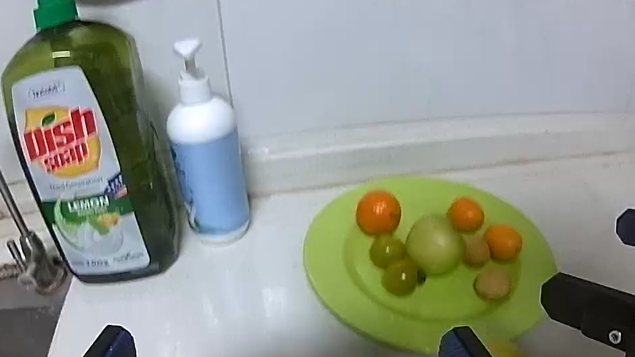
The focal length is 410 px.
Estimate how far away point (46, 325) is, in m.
0.329
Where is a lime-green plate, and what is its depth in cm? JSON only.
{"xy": [326, 258], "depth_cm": 33.8}
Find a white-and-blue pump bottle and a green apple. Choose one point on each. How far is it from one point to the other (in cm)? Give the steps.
White-and-blue pump bottle: pixel (208, 164), depth ~ 33.4 cm
Green apple: pixel (433, 235), depth ~ 30.7 cm
Difference in the image plane ~ 18.8 cm
Depth difference = 33.4 - 30.7 = 2.7 cm
Distance = sqrt(difference in the image plane**2 + depth difference**2) = sqrt(18.8**2 + 2.7**2) = 19.0 cm
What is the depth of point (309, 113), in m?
0.425
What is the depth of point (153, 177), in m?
0.324
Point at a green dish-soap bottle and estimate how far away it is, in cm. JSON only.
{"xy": [90, 164], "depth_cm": 27.9}
